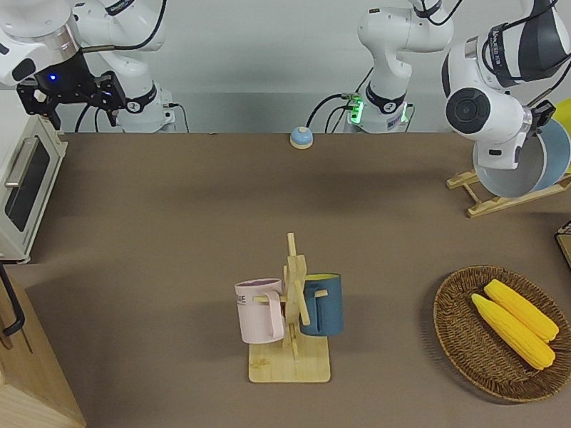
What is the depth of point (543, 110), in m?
0.85
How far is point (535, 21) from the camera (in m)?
0.66
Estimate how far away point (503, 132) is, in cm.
75.6
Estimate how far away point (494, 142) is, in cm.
78.1
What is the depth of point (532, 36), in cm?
65.2
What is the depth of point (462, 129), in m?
0.71
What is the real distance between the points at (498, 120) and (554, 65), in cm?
10.7
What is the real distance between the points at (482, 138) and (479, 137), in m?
0.01
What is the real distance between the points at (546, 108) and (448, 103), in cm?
27.9
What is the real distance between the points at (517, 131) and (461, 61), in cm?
16.7
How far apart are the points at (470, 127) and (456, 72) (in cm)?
10.0
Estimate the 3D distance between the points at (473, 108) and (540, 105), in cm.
27.2
